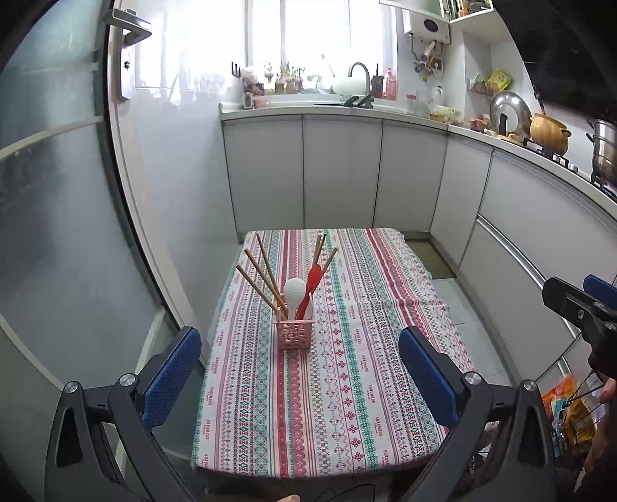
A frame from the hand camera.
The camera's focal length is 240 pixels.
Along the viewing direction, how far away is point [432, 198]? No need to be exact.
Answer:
about 49 in
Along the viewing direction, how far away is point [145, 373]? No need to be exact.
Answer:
about 3 in
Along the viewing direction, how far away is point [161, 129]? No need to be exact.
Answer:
about 20 in
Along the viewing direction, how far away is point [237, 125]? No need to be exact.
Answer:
about 40 in
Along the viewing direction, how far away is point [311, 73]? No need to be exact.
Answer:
about 52 in
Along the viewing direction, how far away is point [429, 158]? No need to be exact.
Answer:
about 43 in
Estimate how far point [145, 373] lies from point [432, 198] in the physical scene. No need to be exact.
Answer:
about 59 in
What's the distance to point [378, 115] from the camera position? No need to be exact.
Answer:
about 38 in
